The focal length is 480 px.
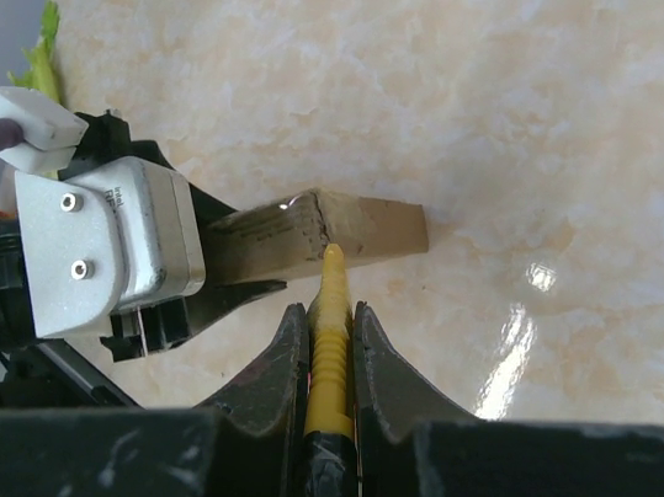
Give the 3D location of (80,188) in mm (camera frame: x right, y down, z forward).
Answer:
(-76, -18, 147)

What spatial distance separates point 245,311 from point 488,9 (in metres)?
0.291

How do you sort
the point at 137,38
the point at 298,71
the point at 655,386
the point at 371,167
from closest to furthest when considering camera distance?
the point at 655,386 → the point at 371,167 → the point at 298,71 → the point at 137,38

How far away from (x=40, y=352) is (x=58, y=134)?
50.5cm

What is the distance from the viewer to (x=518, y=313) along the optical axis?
0.292 metres

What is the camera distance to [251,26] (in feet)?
1.413

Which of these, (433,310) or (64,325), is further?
(433,310)

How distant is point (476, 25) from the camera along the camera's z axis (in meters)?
0.320

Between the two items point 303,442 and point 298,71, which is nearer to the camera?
point 303,442

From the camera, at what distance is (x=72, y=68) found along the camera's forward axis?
0.584 m

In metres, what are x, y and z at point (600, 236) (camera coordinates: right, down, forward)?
(0.154, -0.007, 0.270)

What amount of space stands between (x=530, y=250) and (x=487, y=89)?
110mm

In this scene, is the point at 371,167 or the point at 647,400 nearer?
the point at 647,400

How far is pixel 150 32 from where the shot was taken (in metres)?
0.507

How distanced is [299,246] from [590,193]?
7.03 inches

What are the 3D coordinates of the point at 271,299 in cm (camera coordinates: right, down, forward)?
(-4.9, 4.2, 39.5)

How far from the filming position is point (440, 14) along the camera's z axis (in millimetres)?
334

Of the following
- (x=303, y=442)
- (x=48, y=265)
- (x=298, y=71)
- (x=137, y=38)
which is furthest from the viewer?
(x=137, y=38)

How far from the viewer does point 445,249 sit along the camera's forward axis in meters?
0.319

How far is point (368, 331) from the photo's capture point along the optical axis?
0.117m

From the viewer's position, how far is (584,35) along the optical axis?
0.928 ft

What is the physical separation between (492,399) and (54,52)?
640mm

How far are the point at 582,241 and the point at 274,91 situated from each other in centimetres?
27.0
